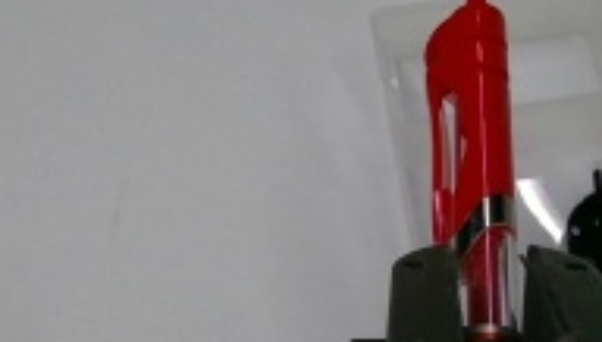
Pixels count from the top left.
The camera sees the black pen near (x=600, y=240) at a depth of 165 mm.
Measured from the camera, the red pen near (x=478, y=142) is 95 mm away.
Looking through the camera, the spot at (x=23, y=283) is about 199 mm away.
Of the spot at (x=208, y=293) and the spot at (x=202, y=20), the lower depth value goes to the spot at (x=208, y=293).
The camera is separated from the spot at (x=180, y=123) by 222 mm.
